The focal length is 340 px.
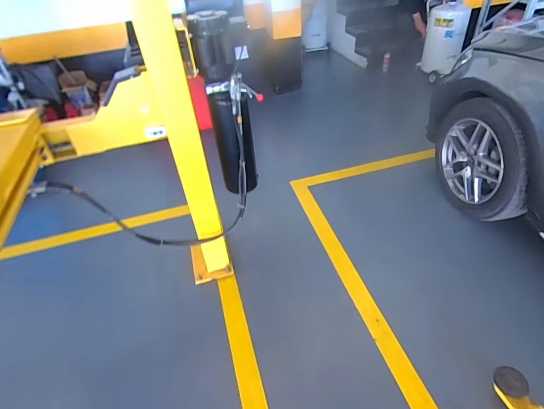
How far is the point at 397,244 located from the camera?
95.74 inches

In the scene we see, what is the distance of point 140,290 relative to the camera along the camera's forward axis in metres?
1.930

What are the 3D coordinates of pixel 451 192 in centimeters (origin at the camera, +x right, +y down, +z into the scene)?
(118.6, -8.1, 223.5)

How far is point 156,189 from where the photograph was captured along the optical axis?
233.5 cm

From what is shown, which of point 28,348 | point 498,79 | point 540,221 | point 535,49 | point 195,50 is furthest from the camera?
point 498,79

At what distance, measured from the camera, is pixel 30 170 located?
1.247 m

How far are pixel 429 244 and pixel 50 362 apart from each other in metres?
2.280

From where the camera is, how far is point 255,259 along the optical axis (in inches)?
94.66

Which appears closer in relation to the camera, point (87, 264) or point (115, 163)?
point (87, 264)

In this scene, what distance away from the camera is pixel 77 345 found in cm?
166.0

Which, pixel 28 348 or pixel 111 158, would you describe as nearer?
pixel 28 348

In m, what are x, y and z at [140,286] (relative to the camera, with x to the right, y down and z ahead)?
(-0.751, 0.469, 1.933)

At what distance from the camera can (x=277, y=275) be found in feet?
7.398

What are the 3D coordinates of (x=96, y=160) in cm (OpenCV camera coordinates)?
(-93.2, -23.4, 180.6)

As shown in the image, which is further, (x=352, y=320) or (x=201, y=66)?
(x=352, y=320)

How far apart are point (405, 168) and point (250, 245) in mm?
1260

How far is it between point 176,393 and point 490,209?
206.7 cm

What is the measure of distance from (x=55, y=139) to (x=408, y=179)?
7.073 feet

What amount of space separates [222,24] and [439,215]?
6.090 feet

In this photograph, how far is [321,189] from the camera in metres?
2.546

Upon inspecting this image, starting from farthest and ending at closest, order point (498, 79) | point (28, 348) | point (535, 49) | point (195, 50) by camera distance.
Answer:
1. point (498, 79)
2. point (535, 49)
3. point (28, 348)
4. point (195, 50)

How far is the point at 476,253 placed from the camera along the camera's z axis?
82.49 inches

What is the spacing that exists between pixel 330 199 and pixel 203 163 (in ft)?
4.140
